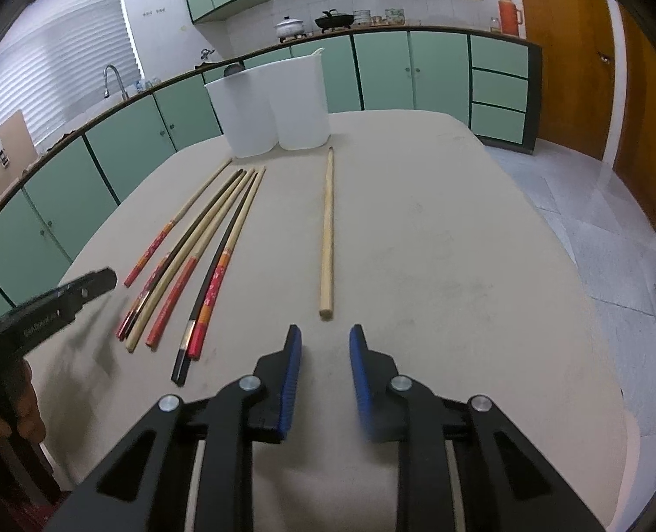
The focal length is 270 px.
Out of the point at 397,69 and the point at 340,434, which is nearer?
the point at 340,434

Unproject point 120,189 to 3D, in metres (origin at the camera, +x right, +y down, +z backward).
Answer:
(-1.156, -0.429, -1.105)

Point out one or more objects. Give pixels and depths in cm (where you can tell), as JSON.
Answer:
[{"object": "floor", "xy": [585, 211]}, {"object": "plain wooden chopstick", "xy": [327, 228], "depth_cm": 19.2}]

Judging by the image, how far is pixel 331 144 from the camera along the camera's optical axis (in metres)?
0.316

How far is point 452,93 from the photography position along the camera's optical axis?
124.6 cm

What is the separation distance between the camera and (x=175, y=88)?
118.1cm

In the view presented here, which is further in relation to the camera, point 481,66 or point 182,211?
point 481,66

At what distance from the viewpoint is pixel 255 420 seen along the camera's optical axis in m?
0.065

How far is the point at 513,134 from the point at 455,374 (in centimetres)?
181.8

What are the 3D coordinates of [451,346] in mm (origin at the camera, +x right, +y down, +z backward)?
(61, 39, -117)

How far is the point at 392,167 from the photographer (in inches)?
9.76

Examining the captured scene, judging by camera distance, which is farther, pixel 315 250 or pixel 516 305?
pixel 315 250

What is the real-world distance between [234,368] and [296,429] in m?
0.048

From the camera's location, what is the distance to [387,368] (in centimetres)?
8.9

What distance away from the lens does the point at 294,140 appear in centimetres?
31.4

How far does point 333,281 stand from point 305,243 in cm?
4.3

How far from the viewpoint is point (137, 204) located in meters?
0.332

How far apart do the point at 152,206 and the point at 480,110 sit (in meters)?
1.747
